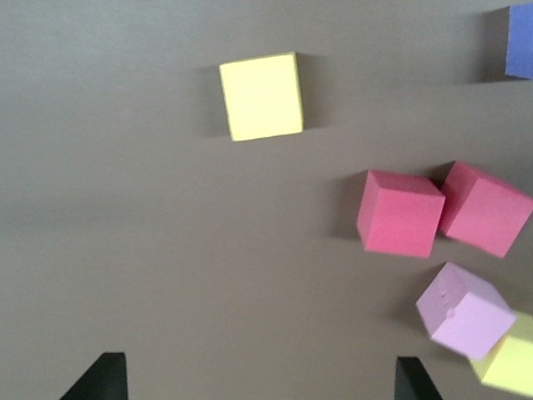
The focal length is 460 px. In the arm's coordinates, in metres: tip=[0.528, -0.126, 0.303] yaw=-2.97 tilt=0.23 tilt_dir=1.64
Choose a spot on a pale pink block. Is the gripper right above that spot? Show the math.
Pale pink block: at (466, 314)
Spot straight below the gripper: (286, 172)
Gap right in the picture: about 0.172 m
Gap up in the picture: about -0.128 m
Picture right, in the arm's axes = (cos(yaw), sin(yaw)) = (cos(-2.97), sin(-2.97)) = (-0.985, -0.171)
Picture up, in the arm's axes = (-sin(yaw), cos(yaw)) = (0.171, -0.985)
Move = gap right * picture right + gap up * picture up = 0.172 * (-0.985, -0.171) + (-0.128) * (0.171, -0.985) = (-0.191, 0.097) m
Goal = tip + move = (0.528, -0.126) + (-0.191, 0.097) = (0.337, -0.029) m
Distance to move = sqrt((-0.191)^2 + 0.097^2) = 0.214 m
Lined up (within 0.02 m)? 0.214 >= 0.02, so no
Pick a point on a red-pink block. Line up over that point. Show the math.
Red-pink block: at (487, 210)
Spot straight below the gripper: (286, 172)
Gap right in the picture: about 0.179 m
Gap up in the picture: about -0.022 m
Picture right, in the arm's axes = (cos(yaw), sin(yaw)) = (cos(-2.97), sin(-2.97)) = (-0.985, -0.171)
Picture up, in the arm's axes = (-sin(yaw), cos(yaw)) = (0.171, -0.985)
Move = gap right * picture right + gap up * picture up = 0.179 * (-0.985, -0.171) + (-0.022) * (0.171, -0.985) = (-0.180, -0.009) m
Goal = tip + move = (0.528, -0.126) + (-0.180, -0.009) = (0.348, -0.135) m
Distance to move = sqrt((-0.180)^2 + (-0.009)^2) = 0.180 m
Lined up already (within 0.02 m)? 0.180 >= 0.02, so no
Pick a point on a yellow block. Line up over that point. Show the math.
Yellow block: at (261, 86)
Spot straight below the gripper: (286, 172)
Gap right in the picture: about -0.016 m
Gap up in the picture: about 0.087 m
Picture right, in the arm's axes = (cos(yaw), sin(yaw)) = (cos(-2.97), sin(-2.97)) = (-0.985, -0.171)
Picture up, in the arm's axes = (-sin(yaw), cos(yaw)) = (0.171, -0.985)
Move = gap right * picture right + gap up * picture up = -0.016 * (-0.985, -0.171) + 0.087 * (0.171, -0.985) = (0.031, -0.083) m
Goal = tip + move = (0.528, -0.126) + (0.031, -0.083) = (0.559, -0.209) m
Distance to move = sqrt(0.031^2 + (-0.083)^2) = 0.089 m
Lined up already (within 0.02 m)? 0.089 >= 0.02, so no
